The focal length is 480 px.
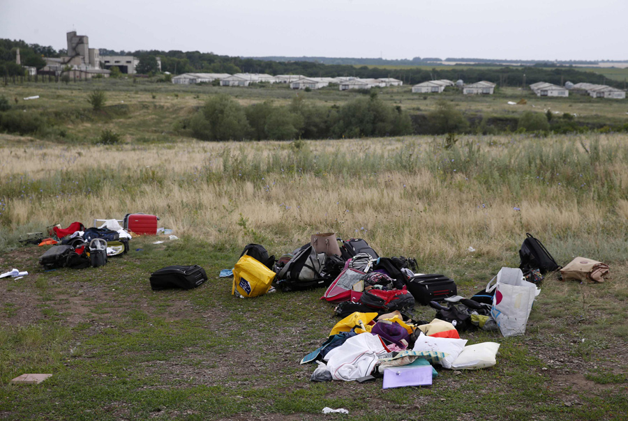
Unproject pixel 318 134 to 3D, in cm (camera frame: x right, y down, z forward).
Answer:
(56, -927, 5838)

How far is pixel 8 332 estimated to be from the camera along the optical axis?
5055 mm

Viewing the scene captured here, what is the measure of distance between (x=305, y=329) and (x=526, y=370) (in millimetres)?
2230

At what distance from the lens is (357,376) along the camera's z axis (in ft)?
13.0

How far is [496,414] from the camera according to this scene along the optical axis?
3268 mm

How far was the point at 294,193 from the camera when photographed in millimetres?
11414

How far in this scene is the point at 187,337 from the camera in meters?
5.04

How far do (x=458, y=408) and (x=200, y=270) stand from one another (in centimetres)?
453

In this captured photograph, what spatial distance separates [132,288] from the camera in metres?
6.84

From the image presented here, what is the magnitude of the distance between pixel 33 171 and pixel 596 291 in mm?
17389

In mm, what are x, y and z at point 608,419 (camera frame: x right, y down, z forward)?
(1926, 1370, 3115)

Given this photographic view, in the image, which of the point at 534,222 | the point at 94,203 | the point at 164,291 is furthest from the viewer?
the point at 94,203

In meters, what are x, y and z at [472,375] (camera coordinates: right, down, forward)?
(1.29, 1.34, 3.89)

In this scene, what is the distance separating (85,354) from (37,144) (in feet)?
125

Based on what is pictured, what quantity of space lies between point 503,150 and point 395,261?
9817mm

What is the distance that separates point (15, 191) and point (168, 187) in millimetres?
4077

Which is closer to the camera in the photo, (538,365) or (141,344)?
(538,365)

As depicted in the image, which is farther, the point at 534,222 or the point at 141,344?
the point at 534,222

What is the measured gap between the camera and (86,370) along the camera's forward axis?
4.21m

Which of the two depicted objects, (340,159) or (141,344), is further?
(340,159)

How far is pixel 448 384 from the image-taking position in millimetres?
3750

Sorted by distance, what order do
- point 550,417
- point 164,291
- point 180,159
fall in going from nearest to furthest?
1. point 550,417
2. point 164,291
3. point 180,159

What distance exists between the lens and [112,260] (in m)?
8.20
